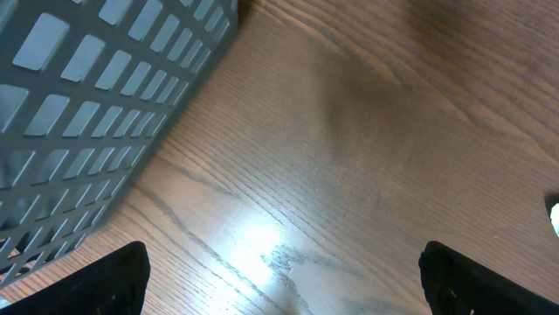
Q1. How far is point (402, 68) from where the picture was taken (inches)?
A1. Roughly 11.0 inches

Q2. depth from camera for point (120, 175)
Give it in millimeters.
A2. Roughly 266 millimeters

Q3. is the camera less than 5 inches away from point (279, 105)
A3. No

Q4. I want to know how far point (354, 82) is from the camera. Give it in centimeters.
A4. Roughly 28.6 centimeters

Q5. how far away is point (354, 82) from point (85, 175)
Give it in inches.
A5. Roughly 9.8 inches

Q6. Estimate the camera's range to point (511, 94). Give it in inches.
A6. Roughly 10.4 inches

